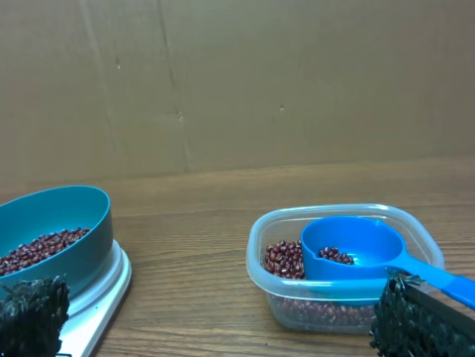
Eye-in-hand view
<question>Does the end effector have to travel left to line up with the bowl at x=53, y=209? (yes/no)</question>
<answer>Yes.</answer>
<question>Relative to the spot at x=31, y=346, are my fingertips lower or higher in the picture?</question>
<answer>Higher.</answer>
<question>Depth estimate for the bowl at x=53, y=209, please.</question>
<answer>Around 40.0 centimeters.</answer>
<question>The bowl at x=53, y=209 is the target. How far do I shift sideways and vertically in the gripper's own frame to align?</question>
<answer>21.7 centimeters left / 13.2 centimeters down.</answer>
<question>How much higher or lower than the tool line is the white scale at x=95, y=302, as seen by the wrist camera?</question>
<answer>17.9 centimeters down.</answer>
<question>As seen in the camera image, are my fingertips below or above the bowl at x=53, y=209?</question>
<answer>Below.</answer>
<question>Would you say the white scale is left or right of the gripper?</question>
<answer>Left.</answer>
